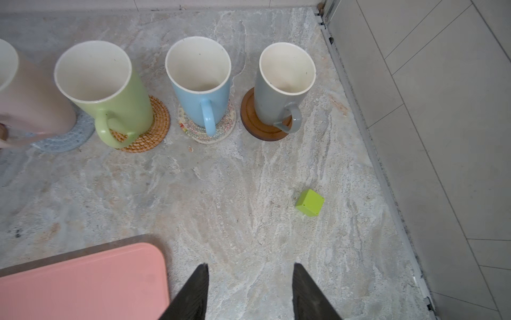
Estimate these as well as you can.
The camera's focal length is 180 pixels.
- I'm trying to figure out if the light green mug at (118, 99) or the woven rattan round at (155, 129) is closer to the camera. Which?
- In this photo, of the light green mug at (118, 99) and the woven rattan round at (155, 129), the one closer to the camera is the light green mug.
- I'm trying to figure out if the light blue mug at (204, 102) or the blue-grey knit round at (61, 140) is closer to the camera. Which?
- In this photo, of the light blue mug at (204, 102) and the blue-grey knit round at (61, 140), the one closer to the camera is the light blue mug.
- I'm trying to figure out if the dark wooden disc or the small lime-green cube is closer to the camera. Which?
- In this photo, of the dark wooden disc and the small lime-green cube, the one closer to the camera is the small lime-green cube.
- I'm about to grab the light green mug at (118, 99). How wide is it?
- Measured across, the light green mug at (118, 99) comes to 7.5 centimeters.
